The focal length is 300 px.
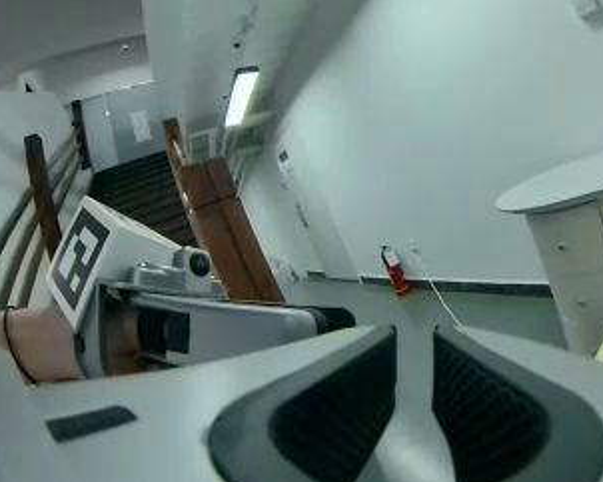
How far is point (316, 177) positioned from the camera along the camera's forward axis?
325.6 centimetres

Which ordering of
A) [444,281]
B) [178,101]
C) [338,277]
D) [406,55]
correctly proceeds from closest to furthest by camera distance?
[406,55] → [444,281] → [178,101] → [338,277]

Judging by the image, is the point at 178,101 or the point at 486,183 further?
the point at 178,101

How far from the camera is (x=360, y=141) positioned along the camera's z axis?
90.54 inches

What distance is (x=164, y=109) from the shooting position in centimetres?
294.6

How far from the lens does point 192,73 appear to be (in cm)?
271.5

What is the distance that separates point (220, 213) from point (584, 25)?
1.58m

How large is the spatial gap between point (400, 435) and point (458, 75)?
181.6 centimetres

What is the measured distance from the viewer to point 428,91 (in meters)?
1.51

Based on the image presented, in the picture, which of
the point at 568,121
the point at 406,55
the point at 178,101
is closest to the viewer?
the point at 568,121

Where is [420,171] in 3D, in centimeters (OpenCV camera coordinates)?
(76.2, -45.3, 183.2)

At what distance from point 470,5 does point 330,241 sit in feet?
9.30

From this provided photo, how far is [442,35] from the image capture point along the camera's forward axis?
49.31 inches

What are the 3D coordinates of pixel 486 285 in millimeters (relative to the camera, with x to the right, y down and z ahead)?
(1152, 326, 1702)

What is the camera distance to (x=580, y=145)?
85.0 cm

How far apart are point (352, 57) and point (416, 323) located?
204.2cm

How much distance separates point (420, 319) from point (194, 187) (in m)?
1.71

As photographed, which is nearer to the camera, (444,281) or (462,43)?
(462,43)

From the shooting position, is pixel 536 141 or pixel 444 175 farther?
pixel 444 175

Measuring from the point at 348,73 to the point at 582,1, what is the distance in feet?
5.74

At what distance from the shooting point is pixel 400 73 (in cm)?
165.7

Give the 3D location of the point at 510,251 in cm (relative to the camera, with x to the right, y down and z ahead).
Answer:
(115.3, 9.6, 143.7)

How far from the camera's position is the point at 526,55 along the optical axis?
897 mm
